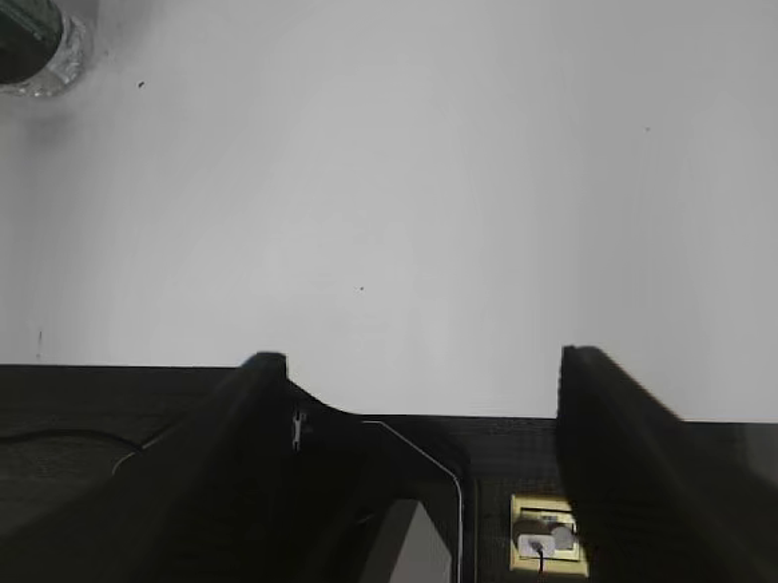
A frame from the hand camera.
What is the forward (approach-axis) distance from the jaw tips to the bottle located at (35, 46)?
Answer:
10.8 in
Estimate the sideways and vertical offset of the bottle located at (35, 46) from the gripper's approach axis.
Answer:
8.0 in left; 1.2 in up
